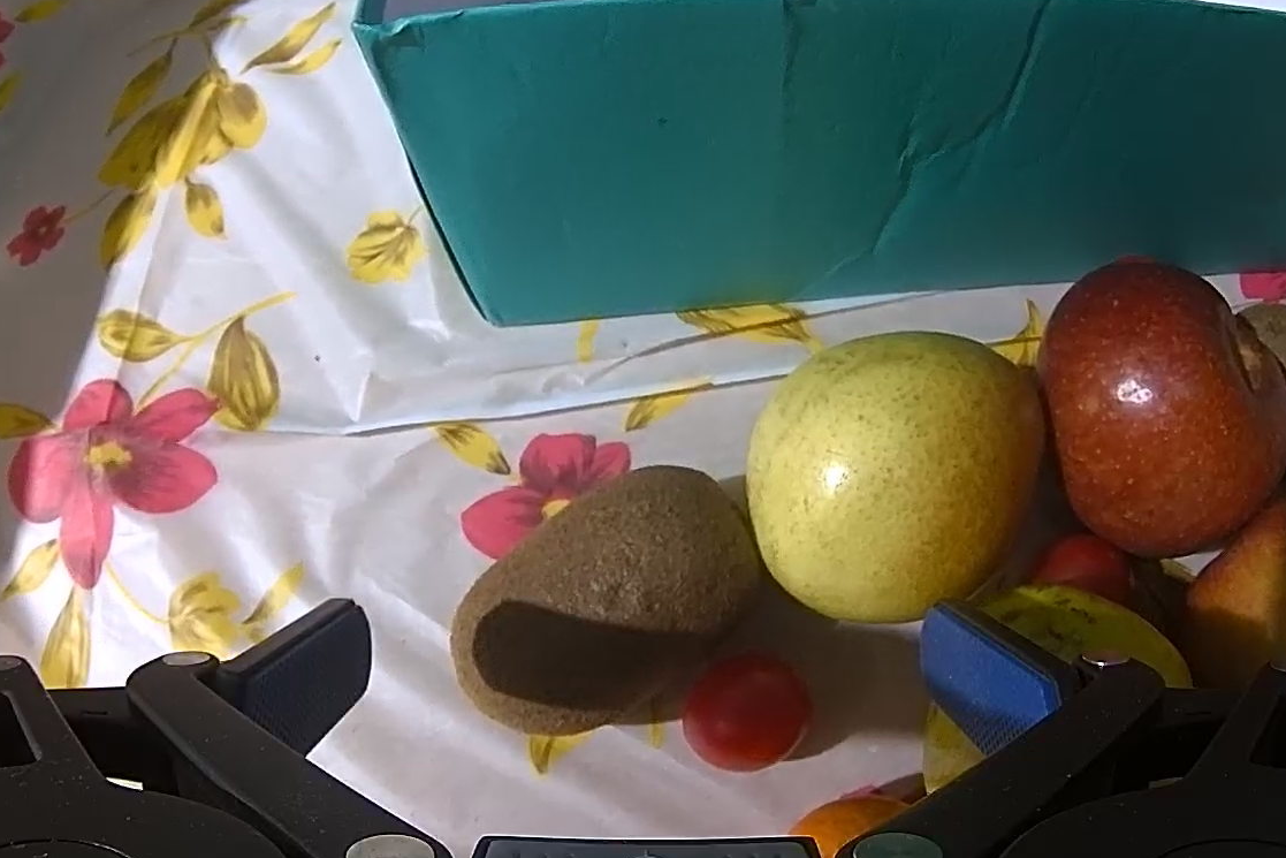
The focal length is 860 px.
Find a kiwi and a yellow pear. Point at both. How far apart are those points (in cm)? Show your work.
Kiwi: at (611, 593), depth ≈ 16.3 cm
Yellow pear: at (889, 471), depth ≈ 15.6 cm
Gap in the image plane ≈ 5.7 cm
Depth gap = 16.3 - 15.6 = 0.7 cm
Total distance = √(gap in the image plane² + depth gap²) = √(5.7² + 0.7²) = 5.7 cm
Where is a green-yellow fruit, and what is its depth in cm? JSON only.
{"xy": [1088, 627], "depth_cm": 13.8}
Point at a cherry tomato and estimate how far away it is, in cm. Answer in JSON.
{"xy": [743, 708], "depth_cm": 17.1}
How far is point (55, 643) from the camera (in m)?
0.202
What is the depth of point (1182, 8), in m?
0.129
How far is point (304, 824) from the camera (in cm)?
6.4
